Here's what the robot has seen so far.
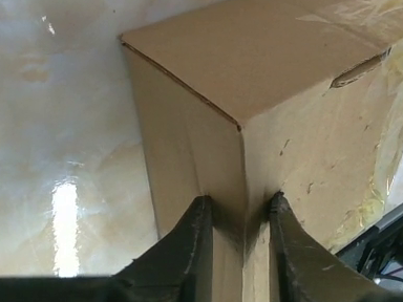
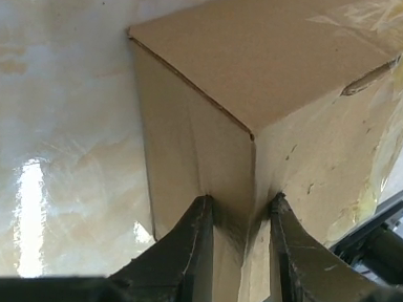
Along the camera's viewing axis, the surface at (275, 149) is 11.1 centimeters out.
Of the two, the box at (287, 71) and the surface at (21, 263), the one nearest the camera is the box at (287, 71).
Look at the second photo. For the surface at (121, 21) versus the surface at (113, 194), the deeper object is the surface at (113, 194).
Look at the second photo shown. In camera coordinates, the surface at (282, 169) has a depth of 12.1 centimeters.
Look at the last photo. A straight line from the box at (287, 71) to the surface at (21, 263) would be 12.2 centimeters long.
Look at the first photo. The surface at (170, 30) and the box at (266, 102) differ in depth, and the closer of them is the box at (266, 102).
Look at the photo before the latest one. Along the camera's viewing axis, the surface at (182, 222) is 11.6 centimeters out.
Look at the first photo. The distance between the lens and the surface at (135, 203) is 18.1 centimeters.
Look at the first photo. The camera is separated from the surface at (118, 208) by 17.6 centimeters.
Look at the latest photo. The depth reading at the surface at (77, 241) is 17.4 centimeters.
